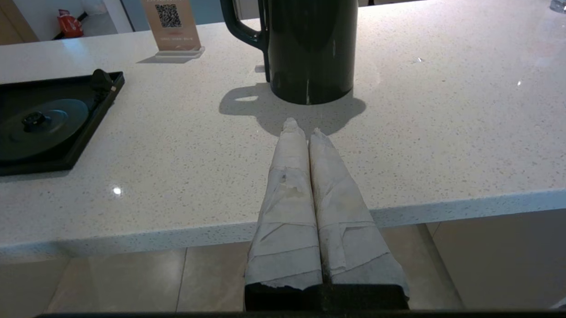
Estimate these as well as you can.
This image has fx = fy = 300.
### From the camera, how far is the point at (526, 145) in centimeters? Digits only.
36.1

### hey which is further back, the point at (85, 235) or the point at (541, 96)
point at (541, 96)

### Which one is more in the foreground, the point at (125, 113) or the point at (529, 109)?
point at (529, 109)

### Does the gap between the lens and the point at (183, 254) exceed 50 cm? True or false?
True.

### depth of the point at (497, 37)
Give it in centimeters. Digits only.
56.1

